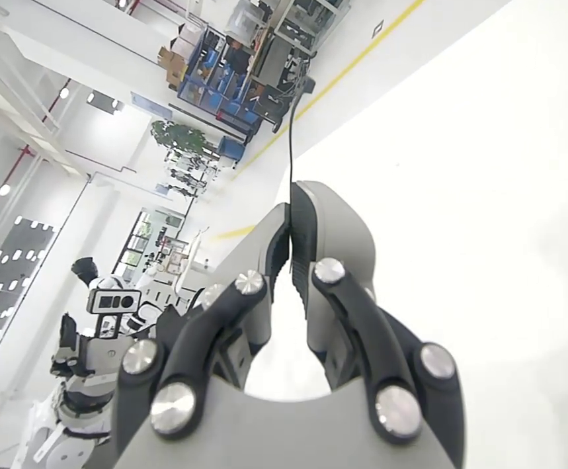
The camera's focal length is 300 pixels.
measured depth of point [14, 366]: 6.2 metres
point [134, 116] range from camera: 6.5 metres
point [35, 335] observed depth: 6.3 metres
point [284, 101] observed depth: 3.9 metres
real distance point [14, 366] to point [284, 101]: 7.2 metres
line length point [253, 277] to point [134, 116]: 7.8 metres
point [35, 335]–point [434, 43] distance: 8.1 metres
